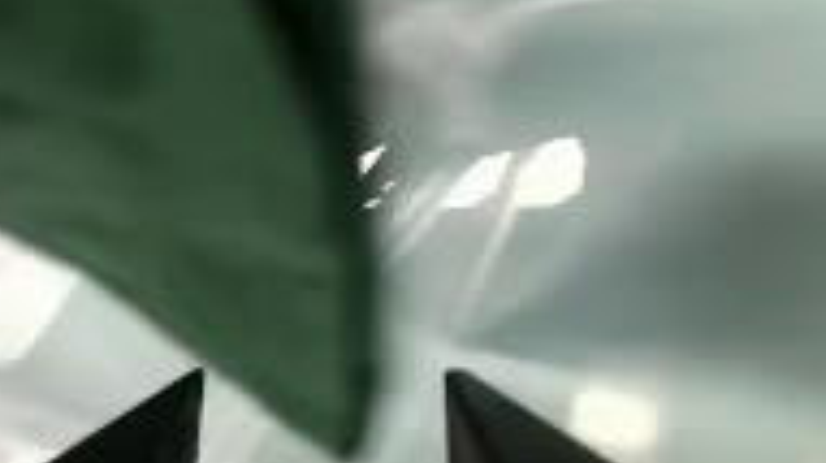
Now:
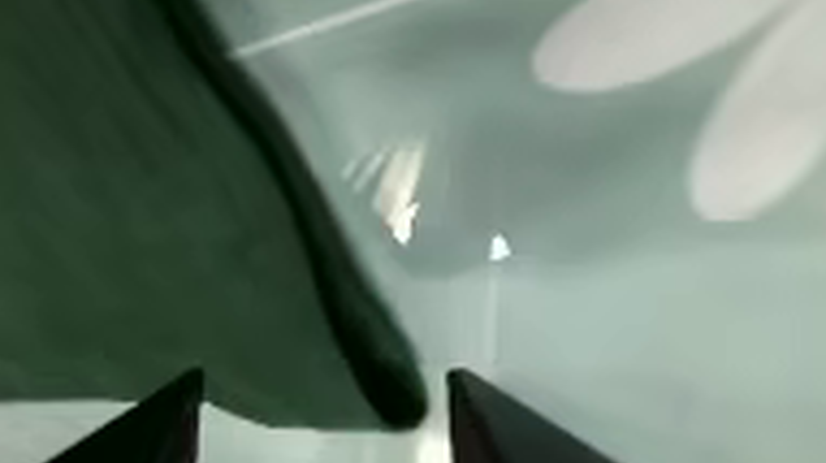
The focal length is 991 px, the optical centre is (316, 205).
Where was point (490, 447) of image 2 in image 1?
on the gripper
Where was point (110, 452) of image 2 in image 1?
on the gripper
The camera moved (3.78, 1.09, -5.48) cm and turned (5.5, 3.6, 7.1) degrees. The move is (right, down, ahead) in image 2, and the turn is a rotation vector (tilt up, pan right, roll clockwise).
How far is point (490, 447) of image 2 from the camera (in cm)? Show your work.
In image 1: it moves with the camera, so can't triangulate
Estimated depth: about 16.2 cm
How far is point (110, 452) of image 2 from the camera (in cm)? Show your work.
In image 1: it moves with the camera, so can't triangulate
Estimated depth: about 15.0 cm
